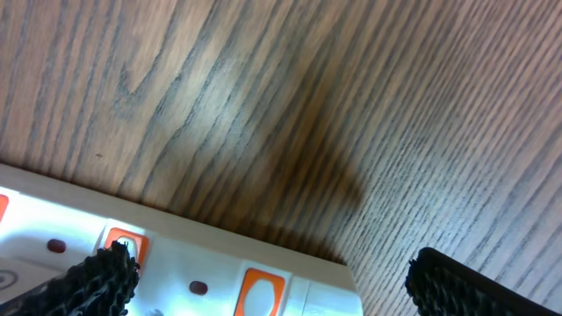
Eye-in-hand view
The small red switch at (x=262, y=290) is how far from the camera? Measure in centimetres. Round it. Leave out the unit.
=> 11
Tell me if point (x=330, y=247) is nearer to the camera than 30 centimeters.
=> yes
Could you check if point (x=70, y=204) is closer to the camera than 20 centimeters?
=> yes
